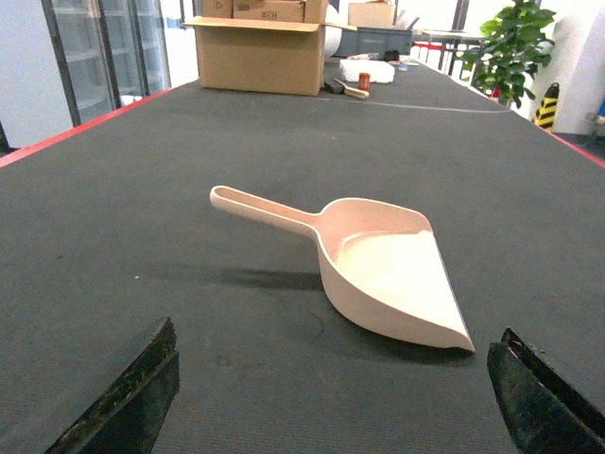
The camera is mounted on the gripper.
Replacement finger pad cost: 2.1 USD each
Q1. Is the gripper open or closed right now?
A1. The gripper is open.

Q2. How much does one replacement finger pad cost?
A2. A replacement finger pad costs 2.1 USD.

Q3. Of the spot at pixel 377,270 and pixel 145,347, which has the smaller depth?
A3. Looking at the spot at pixel 377,270 and pixel 145,347, what sits nearer the lens is pixel 145,347.

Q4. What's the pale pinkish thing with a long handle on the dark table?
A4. A scoop.

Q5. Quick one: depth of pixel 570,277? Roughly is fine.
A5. In camera coordinates, pixel 570,277 has a depth of 474 millimetres.

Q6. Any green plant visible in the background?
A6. Yes, there is.

